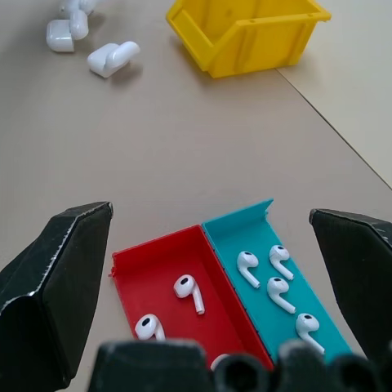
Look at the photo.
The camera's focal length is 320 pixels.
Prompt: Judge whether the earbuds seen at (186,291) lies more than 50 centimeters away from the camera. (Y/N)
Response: N.

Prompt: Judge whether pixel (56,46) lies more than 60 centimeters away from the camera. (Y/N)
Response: N.

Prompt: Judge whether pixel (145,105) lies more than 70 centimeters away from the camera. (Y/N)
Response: N.

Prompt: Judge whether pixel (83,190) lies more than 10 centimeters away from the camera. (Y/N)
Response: Y.

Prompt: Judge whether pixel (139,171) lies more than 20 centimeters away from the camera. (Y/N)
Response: Y.

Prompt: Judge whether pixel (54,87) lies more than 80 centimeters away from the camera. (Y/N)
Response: N.

